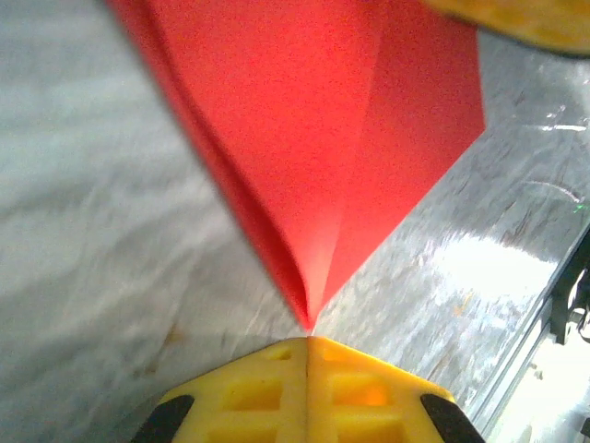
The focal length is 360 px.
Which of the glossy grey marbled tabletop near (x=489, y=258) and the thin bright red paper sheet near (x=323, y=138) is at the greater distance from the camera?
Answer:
The glossy grey marbled tabletop
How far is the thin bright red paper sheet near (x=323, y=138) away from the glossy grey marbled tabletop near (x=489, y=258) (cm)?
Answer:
Around 12.1 centimetres
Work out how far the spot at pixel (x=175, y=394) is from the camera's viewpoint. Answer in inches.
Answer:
Around 2.6 inches
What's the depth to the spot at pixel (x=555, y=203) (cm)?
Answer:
Around 21.0 centimetres
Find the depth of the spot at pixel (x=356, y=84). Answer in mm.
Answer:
Around 83 millimetres
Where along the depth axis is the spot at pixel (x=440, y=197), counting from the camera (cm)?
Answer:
Around 12.2 centimetres
